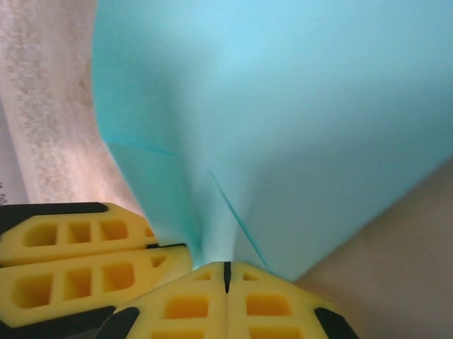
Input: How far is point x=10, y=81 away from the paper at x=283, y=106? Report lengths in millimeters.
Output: 485 millimetres
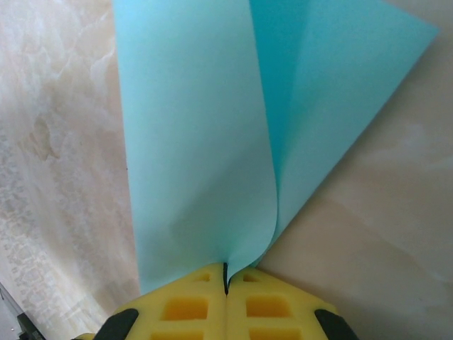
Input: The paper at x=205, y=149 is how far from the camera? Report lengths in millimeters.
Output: 86 millimetres
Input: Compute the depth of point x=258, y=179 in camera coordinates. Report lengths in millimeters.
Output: 77 millimetres
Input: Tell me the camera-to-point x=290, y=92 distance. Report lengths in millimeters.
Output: 65 millimetres
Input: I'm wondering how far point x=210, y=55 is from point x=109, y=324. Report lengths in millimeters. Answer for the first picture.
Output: 80 millimetres
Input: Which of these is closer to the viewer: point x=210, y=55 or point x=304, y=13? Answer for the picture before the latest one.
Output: point x=304, y=13
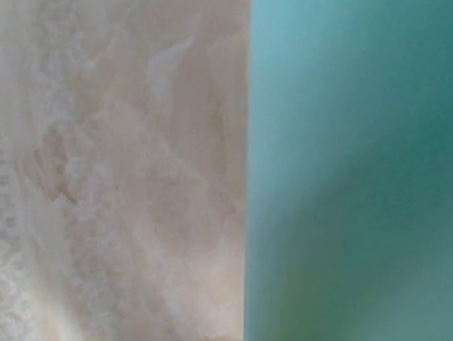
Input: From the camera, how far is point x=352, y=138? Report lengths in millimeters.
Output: 75 millimetres
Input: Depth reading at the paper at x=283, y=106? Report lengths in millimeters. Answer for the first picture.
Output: 74 millimetres
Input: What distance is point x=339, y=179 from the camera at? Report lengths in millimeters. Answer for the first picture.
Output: 66 millimetres
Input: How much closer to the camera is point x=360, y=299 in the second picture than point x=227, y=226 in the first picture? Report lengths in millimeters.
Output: 37 millimetres
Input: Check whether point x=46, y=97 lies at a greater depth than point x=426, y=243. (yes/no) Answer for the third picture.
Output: yes
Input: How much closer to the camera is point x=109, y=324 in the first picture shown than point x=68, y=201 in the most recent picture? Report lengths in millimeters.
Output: 134 millimetres
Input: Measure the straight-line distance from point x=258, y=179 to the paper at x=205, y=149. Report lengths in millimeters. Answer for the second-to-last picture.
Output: 20 millimetres
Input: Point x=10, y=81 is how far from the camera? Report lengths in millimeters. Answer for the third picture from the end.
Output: 406 millimetres
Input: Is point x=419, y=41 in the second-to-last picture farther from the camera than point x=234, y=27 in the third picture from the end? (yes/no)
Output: no
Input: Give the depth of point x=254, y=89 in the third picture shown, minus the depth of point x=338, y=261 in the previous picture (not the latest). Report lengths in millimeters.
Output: 24 millimetres
